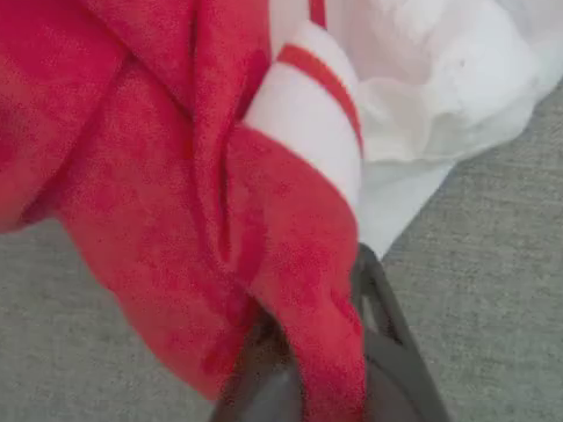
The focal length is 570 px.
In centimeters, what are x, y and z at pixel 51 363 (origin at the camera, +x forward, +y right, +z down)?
(15.2, -5.9, 4.0)

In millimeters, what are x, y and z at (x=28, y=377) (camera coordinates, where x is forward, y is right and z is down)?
(154, -66, 44)

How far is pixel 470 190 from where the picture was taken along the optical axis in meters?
0.118

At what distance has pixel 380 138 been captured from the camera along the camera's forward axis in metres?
0.116

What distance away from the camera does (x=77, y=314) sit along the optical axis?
0.487 feet

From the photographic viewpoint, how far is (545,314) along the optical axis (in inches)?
4.51

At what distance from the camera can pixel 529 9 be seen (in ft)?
0.372

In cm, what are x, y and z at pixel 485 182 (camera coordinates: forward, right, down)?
(11.7, 4.3, -0.6)

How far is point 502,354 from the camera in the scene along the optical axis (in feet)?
0.386

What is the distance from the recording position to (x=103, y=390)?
14.9cm

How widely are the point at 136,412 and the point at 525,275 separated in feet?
0.325

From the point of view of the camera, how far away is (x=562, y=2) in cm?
11.3

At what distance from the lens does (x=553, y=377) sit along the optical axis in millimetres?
116

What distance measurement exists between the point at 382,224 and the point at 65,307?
0.084 metres

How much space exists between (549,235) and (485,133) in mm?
25

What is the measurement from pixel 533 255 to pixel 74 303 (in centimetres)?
11.0

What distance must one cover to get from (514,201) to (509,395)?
1.61 inches
